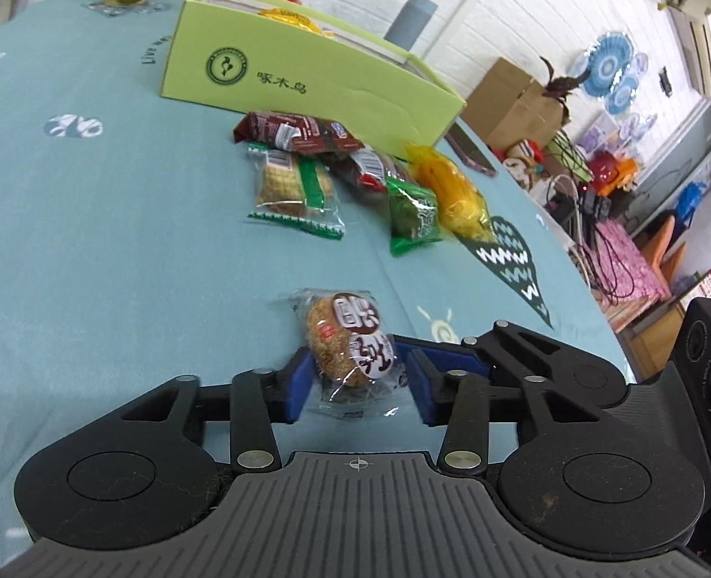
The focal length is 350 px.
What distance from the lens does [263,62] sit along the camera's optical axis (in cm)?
23.6

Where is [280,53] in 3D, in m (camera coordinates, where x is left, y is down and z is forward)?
(0.062, -0.189, 0.233)

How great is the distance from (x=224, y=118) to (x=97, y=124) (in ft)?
0.359

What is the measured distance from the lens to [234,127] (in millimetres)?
255

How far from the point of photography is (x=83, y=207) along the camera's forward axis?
5.89 inches

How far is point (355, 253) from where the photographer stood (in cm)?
23.7

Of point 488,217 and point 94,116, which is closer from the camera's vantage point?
point 94,116

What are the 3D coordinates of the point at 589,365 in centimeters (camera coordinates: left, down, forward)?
(-11.6, 3.9, 14.4)

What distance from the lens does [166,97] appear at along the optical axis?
0.779 feet

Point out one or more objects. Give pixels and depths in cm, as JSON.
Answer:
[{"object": "green-striped cracker pack", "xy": [291, 191], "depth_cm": 21.2}, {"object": "green pack", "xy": [413, 212], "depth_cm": 24.1}, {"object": "round sesame cake", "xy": [350, 342], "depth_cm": 14.0}, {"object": "lime-green box", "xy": [308, 82], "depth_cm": 26.2}, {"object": "phone", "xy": [472, 155], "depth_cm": 47.7}, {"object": "yellow pack", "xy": [455, 196], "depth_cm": 29.5}]

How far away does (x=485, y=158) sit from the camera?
50.6 centimetres

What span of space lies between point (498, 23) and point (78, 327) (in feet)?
3.423

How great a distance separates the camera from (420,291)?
9.70 inches

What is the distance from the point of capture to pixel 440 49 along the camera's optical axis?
28.85 inches

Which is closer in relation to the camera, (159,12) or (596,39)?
(159,12)

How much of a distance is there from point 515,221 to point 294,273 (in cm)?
34.9

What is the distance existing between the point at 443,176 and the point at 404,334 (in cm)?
16.7

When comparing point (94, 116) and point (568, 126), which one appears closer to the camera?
point (94, 116)
